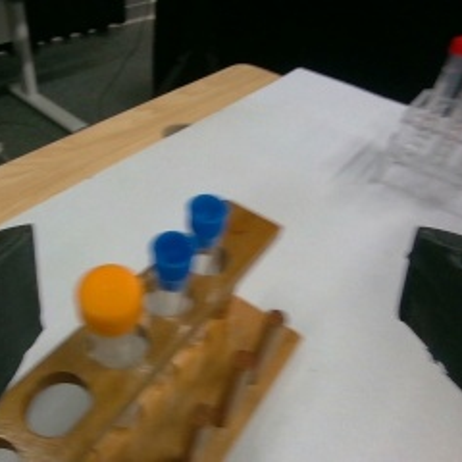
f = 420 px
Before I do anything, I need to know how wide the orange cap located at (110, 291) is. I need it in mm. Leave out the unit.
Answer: 18
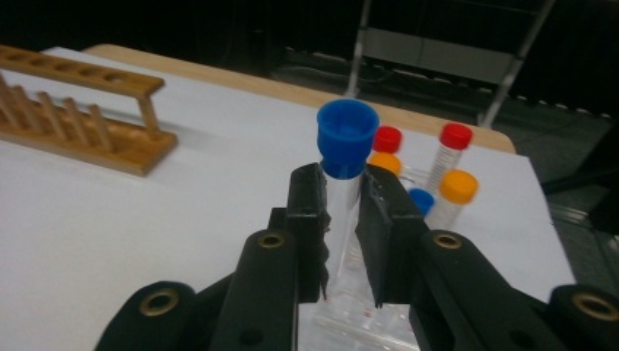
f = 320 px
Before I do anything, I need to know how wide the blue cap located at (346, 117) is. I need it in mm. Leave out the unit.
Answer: 13
